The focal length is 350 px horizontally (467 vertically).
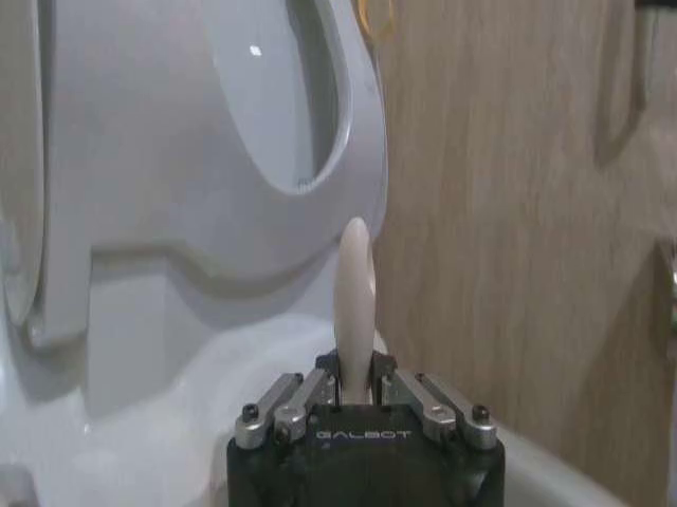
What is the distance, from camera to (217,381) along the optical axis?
0.29 m

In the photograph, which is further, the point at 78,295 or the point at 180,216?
the point at 180,216

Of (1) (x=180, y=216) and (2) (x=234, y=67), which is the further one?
(2) (x=234, y=67)

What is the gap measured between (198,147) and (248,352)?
15.0 cm

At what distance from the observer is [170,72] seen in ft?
0.75

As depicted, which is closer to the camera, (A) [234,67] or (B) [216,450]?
(B) [216,450]

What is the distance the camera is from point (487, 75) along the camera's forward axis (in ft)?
2.20

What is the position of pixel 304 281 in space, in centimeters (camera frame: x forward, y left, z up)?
(39.3, 4.2, -2.0)

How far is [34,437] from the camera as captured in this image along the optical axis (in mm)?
186

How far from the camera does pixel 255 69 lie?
382 millimetres

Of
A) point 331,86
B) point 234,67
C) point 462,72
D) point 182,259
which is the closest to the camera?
point 182,259

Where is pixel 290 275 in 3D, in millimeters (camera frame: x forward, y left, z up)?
(375, 55, -13)

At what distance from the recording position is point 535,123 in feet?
2.06

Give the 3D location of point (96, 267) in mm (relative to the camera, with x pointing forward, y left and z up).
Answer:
(212, 151, -4)

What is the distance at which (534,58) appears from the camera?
62.9 centimetres

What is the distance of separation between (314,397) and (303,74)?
1.158 feet

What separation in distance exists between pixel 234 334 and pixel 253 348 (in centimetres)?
2.1

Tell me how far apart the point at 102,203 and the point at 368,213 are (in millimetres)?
313

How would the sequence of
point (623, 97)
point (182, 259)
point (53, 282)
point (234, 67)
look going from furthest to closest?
point (623, 97) → point (234, 67) → point (182, 259) → point (53, 282)

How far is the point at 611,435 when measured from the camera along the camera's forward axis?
57.4 centimetres

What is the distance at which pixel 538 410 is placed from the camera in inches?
24.78

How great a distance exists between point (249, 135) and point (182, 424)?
0.23 metres

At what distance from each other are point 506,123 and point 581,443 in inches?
17.86
